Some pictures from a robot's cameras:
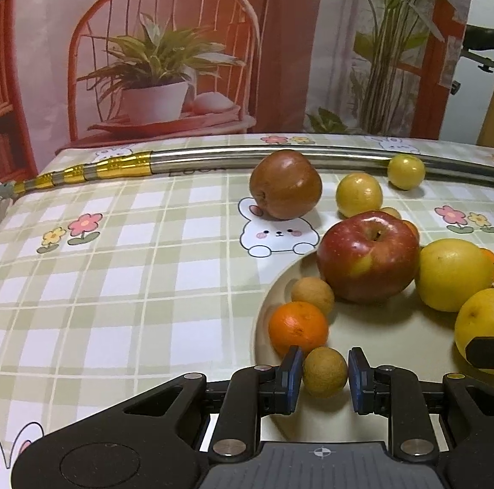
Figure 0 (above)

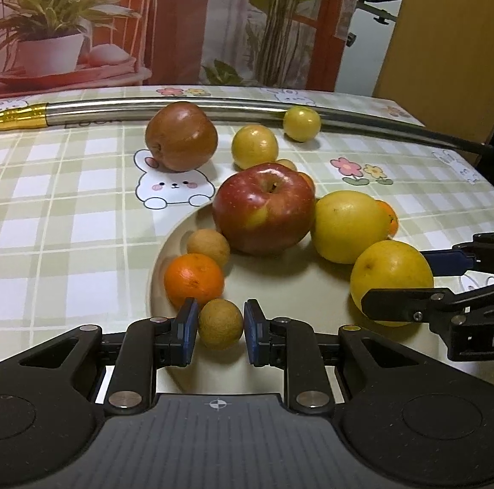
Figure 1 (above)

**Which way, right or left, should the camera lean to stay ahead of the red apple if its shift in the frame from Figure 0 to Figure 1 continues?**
left

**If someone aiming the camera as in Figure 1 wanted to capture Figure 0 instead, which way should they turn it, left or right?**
left

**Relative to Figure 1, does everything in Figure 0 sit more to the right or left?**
right

